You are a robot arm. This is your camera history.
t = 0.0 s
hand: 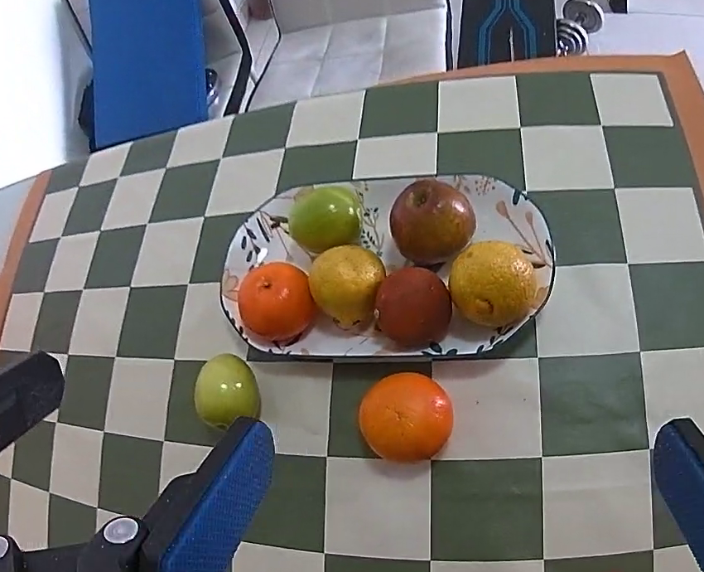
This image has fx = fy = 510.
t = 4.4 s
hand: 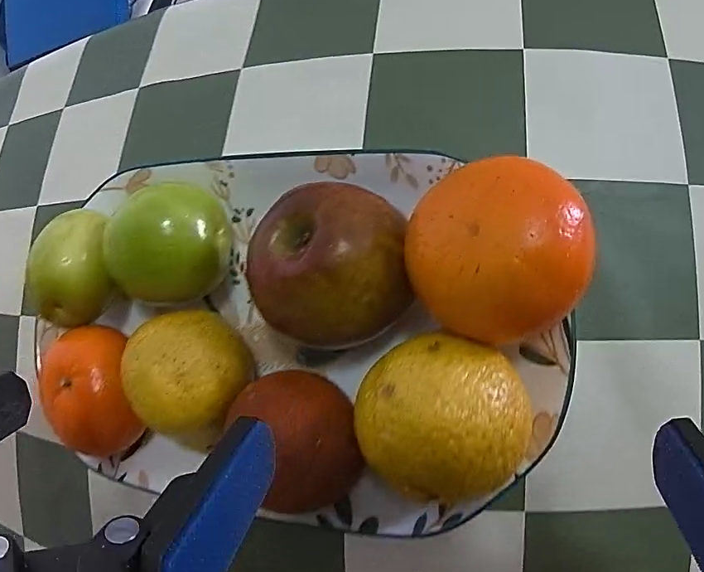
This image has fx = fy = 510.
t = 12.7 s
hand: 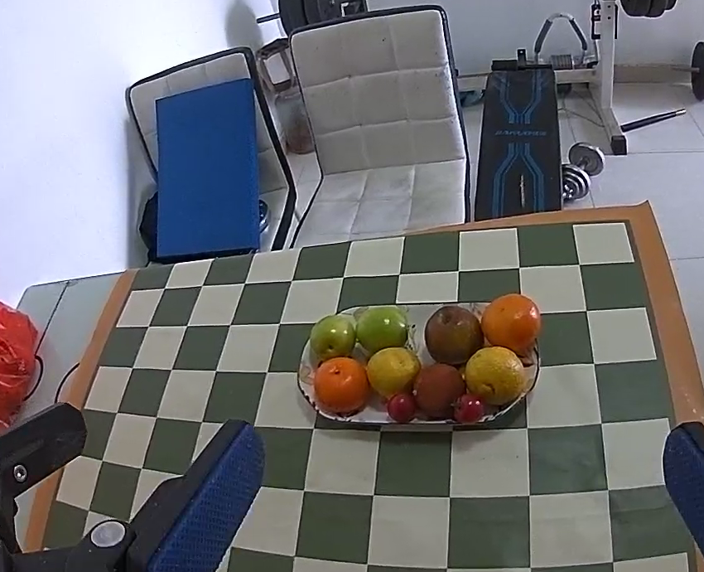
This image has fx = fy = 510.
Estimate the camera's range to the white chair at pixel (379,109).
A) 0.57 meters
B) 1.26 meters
B
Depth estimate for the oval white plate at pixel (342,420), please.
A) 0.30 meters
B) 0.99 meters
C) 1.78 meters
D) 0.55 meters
D
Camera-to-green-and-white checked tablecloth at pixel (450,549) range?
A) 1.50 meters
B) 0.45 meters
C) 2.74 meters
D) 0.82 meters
B
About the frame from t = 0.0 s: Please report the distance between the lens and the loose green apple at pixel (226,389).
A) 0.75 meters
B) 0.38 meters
B
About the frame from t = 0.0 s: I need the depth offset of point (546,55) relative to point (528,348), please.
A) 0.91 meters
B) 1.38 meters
A
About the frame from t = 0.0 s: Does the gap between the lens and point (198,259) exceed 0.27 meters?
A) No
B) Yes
B
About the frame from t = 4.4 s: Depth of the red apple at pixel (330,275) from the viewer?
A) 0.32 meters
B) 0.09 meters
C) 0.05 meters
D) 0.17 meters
D
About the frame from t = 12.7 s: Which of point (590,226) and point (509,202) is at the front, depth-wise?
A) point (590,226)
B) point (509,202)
A
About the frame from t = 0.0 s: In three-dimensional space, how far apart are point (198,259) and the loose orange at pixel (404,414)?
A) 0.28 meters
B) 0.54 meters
A
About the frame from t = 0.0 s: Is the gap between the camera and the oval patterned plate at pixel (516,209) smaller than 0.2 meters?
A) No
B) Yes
A
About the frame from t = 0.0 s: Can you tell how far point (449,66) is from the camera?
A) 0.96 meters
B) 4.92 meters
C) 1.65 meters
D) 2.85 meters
A
